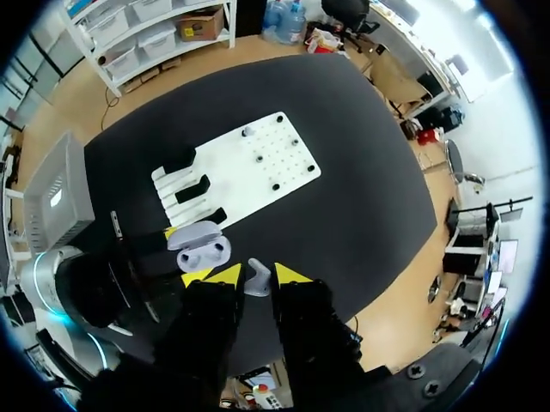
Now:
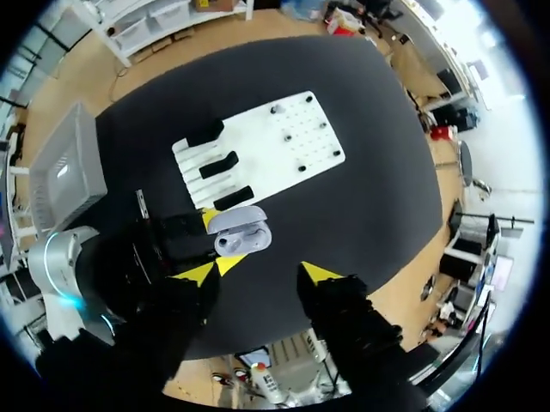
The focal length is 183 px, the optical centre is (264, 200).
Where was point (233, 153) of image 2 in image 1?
[205, 177]
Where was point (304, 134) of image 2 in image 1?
[276, 153]
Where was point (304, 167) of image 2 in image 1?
[278, 186]
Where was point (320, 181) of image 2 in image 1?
[297, 198]
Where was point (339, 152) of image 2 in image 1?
[314, 167]
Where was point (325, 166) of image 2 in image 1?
[299, 182]
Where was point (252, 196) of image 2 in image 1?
[225, 217]
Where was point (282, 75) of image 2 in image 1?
[252, 97]
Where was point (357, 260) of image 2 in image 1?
[346, 274]
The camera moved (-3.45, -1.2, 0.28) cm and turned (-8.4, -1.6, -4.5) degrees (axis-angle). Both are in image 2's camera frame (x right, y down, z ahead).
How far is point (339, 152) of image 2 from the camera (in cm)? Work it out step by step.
In image 1: (314, 167)
Lens distortion: too large to triangulate
Depth by eye ≈ 32.1 cm
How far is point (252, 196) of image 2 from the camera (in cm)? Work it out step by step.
In image 1: (225, 217)
Lens distortion: small
Corrected for the turn = (225, 217) rotated by (8.4, 1.6, 4.5) degrees = (230, 187)
Shift in x = 230 - 252 = -22 px
Pixels from centre = 230 - 264 = -34 px
Depth = (focal length * move right - pixels from centre * move ahead) / shift = (183 * (-3.45) - (-34) * 0.28) / (-22) = (-631.35 - (-9.52)) / (-22) = -621.83 / (-22) = 28.3 cm
